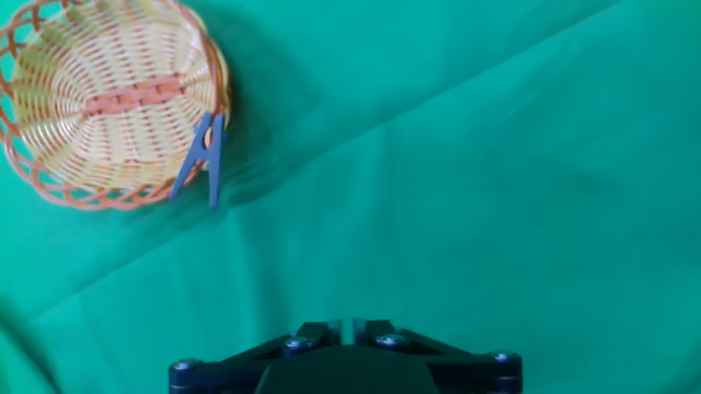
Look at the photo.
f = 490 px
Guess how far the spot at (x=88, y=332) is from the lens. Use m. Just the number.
0.450
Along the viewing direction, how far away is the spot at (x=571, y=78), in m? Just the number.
0.246
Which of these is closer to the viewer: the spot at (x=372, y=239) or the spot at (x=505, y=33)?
spot at (x=505, y=33)
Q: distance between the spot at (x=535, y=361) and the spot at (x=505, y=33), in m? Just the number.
0.185
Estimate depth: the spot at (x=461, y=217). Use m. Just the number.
0.286
